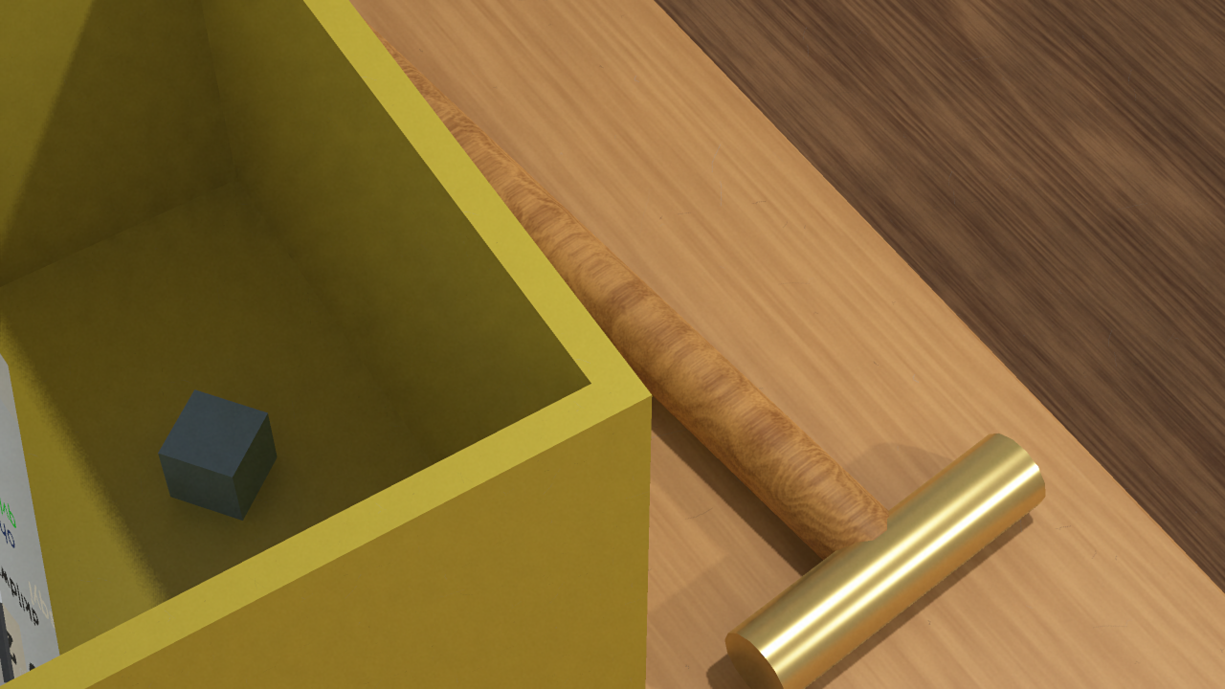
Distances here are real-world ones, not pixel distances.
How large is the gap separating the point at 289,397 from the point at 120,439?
0.056 metres

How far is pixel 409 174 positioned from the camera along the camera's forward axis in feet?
2.099

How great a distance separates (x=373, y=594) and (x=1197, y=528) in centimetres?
116.5

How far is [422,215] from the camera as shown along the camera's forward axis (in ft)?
2.120

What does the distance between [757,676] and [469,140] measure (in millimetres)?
218

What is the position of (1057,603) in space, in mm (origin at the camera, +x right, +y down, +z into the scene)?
(137, 80, 739)

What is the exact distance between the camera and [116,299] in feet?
2.638

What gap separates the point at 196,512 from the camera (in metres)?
0.755

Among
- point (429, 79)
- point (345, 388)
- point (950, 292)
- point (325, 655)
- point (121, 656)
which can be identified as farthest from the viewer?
point (950, 292)

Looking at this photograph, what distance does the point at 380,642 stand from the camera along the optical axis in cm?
59.3

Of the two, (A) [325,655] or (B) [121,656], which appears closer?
(B) [121,656]

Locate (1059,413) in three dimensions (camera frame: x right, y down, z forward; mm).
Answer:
(318, 49, 1697)

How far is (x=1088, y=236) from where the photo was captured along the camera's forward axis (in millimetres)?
1790

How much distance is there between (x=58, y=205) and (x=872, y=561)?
29.5 centimetres

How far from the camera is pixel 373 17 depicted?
0.883 m

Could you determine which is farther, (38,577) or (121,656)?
(38,577)

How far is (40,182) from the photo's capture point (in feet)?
2.563
